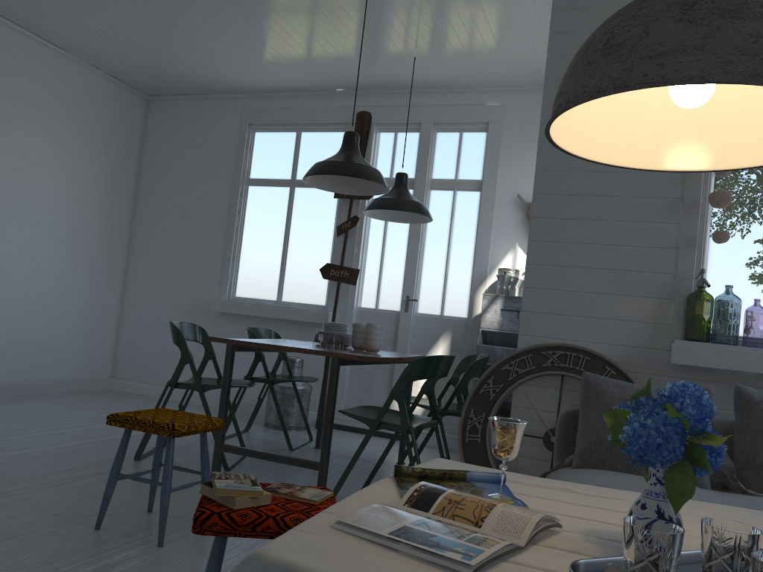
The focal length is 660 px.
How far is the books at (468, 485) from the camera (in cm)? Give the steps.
Edges: (394, 465), (526, 505)
Physical size: about 34.7 cm
Size in pixels = sqrt((526 - 394)^2 + (505 - 465)^2) = 138 px
Distance = focal length * physical size / size in pixels = 660 * 34.7 / 138 = 166.0 cm
